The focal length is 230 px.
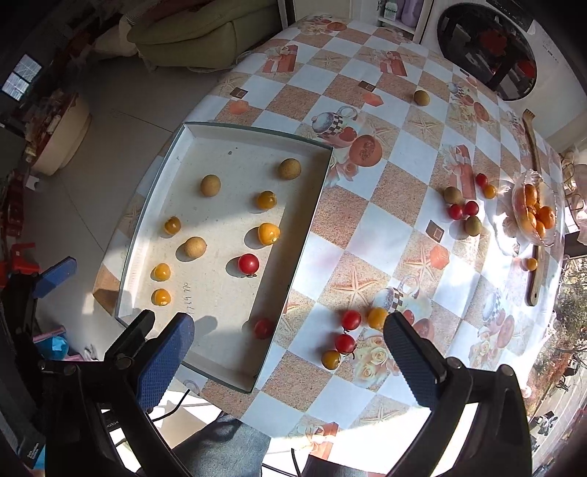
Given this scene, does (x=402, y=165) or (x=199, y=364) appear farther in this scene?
(x=402, y=165)

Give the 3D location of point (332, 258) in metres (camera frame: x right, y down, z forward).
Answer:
(0.050, 0.009, 0.249)

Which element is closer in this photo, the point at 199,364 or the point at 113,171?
the point at 199,364

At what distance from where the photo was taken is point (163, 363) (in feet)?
0.245

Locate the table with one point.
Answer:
(367, 235)

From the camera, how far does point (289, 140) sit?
0.804 ft

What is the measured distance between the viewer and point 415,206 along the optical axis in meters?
0.244

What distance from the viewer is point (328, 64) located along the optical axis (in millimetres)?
286

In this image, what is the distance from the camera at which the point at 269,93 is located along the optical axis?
287mm

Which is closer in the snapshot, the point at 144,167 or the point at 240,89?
the point at 240,89

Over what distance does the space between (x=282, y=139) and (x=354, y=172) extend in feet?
0.314

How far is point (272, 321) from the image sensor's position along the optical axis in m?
0.244

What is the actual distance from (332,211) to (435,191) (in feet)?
0.476

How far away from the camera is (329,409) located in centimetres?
22.5

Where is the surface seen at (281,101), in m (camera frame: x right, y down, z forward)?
(-0.009, -0.223, 0.283)

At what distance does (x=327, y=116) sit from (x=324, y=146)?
8.1 cm

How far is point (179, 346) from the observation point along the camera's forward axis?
0.089 meters

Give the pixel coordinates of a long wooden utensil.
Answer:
[534, 286]

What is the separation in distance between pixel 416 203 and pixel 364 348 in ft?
0.607
